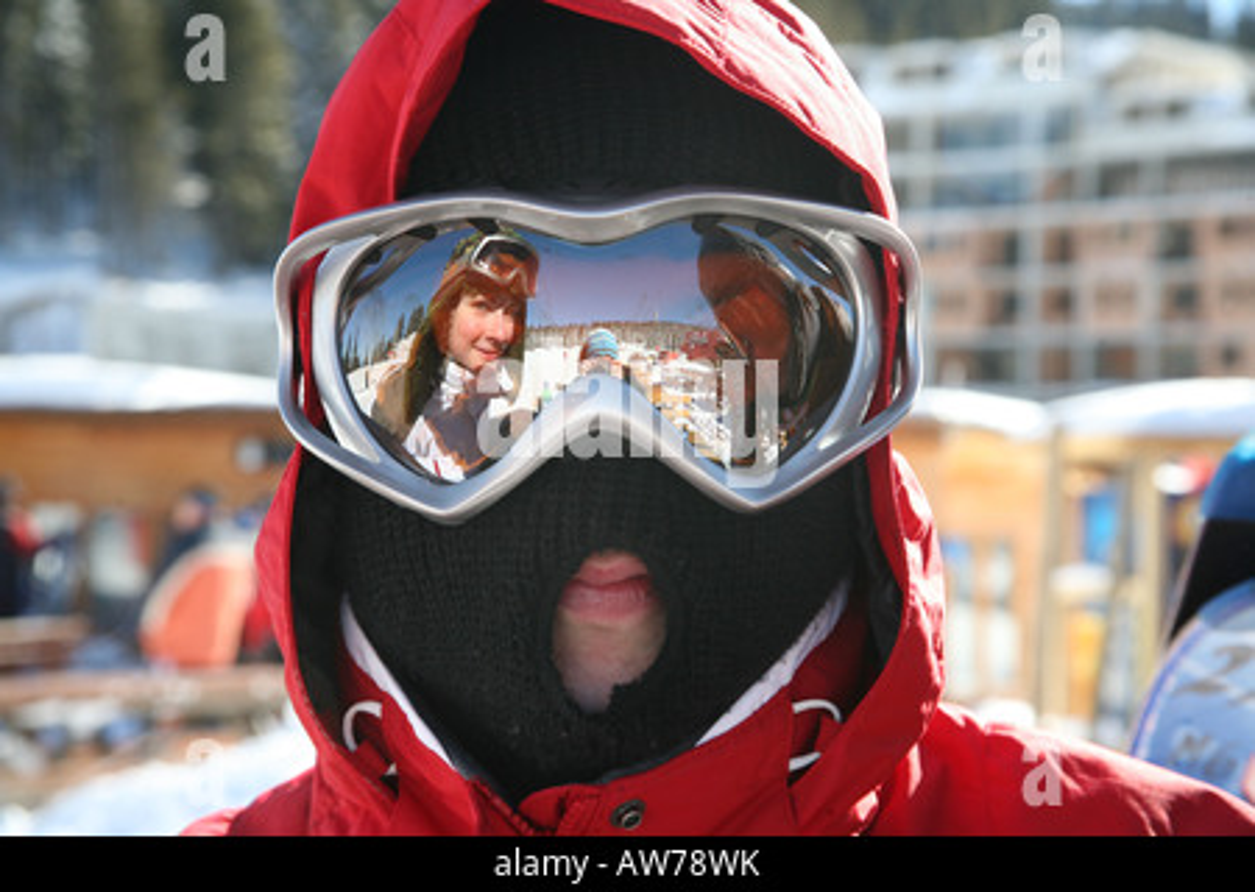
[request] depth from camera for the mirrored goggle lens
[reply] 0.589m
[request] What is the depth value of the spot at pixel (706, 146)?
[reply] 0.603m
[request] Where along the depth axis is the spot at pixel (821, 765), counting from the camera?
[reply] 0.575m
